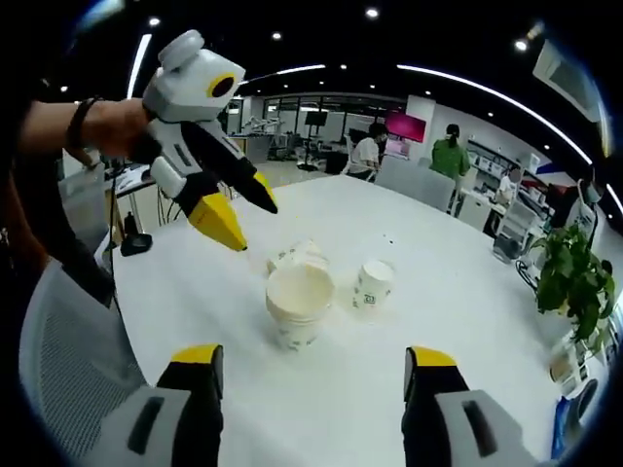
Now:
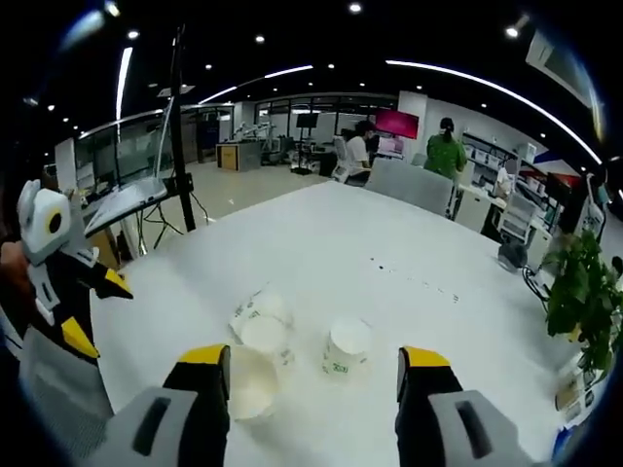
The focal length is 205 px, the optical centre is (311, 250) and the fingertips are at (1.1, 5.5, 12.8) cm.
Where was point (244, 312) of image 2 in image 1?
[287, 255]
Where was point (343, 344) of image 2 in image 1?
[374, 274]
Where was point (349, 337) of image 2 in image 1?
[378, 271]
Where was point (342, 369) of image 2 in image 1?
[371, 299]
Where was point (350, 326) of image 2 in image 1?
[377, 264]
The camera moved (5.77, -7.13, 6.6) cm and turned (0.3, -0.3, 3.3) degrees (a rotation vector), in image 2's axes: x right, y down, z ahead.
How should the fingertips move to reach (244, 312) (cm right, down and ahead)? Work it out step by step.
Match in image 1: (287, 255)
Lens distortion: small
Corrected for the turn = (287, 255) rotated by (-0.3, 0.3, -3.3) degrees = (288, 257)
Disparity in y = 257 - 312 = -55 px
Pixels from centre = 257 - 250 = 7 px
Depth = (focal length * move down - pixels from centre * move ahead) / disparity = (205 * (-7.13) - 7 * 6.6) / (-55) = (-1461.65 - 46.2) / (-55) = -1507.85 / (-55) = 27.4 cm
Right of the camera ~ -9.7 cm
Down from the camera ~ 9.0 cm
From the fingertips = (right, down, depth) - fingertips = (-9.7, 9.0, 27.4) - (1.1, 5.5, 12.8) = (-10.8, 3.5, 14.6) cm
Between the fingers? no
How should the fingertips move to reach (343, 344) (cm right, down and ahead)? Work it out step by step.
Match in image 1: (374, 274)
Lens distortion: too large to triangulate
Depth by eye ~ 20.9 cm
Right of the camera ~ 3.5 cm
Down from the camera ~ 10.5 cm
From the fingertips = (right, down, depth) - fingertips = (3.5, 10.5, 20.9) - (1.1, 5.5, 12.8) = (2.4, 5.0, 8.1) cm
Between the fingers? no
